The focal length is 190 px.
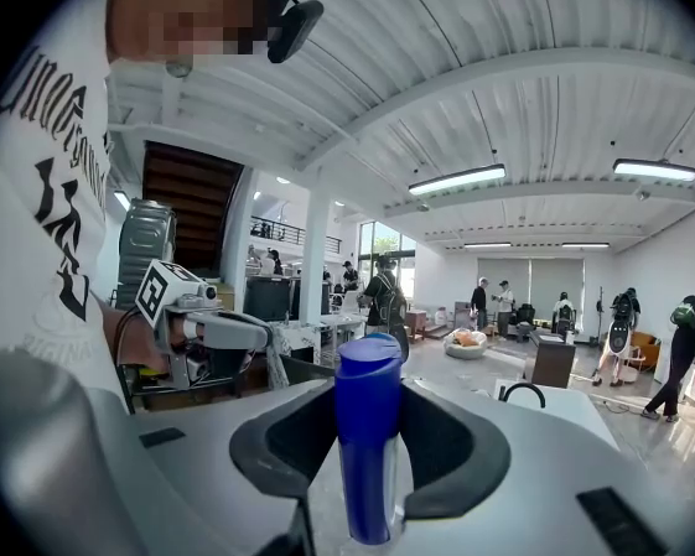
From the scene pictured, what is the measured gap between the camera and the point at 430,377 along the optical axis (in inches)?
98.29

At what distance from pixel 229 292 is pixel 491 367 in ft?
14.135

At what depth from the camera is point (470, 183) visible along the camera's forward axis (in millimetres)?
2377

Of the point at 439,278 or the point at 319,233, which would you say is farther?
the point at 439,278

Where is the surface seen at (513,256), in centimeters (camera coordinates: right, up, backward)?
(517.5, 71.9, -454.3)

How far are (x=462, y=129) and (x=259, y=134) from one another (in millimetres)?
2348

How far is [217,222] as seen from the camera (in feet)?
9.685

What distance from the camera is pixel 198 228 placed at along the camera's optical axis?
9.350ft

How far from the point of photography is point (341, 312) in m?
3.379

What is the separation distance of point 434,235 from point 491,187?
2.640 meters

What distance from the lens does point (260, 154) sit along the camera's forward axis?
6.573ft

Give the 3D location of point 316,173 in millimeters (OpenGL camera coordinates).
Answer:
(-482, 1548, -2601)

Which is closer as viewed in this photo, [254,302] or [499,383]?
[499,383]

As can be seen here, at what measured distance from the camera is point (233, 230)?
2.546m

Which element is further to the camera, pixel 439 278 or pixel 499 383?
pixel 439 278

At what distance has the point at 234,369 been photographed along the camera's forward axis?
0.245 metres

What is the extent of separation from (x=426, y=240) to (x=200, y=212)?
521.1cm

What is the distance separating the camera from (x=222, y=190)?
2.530m

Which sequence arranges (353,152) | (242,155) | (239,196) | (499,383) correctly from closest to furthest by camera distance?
(499,383) → (242,155) → (353,152) → (239,196)

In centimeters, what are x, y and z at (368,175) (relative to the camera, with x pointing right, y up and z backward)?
(30.8, 164.0, -275.7)

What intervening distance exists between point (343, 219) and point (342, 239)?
738mm

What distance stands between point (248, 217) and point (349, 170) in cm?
162.2

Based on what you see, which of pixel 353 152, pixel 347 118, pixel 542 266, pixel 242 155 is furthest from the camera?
pixel 542 266
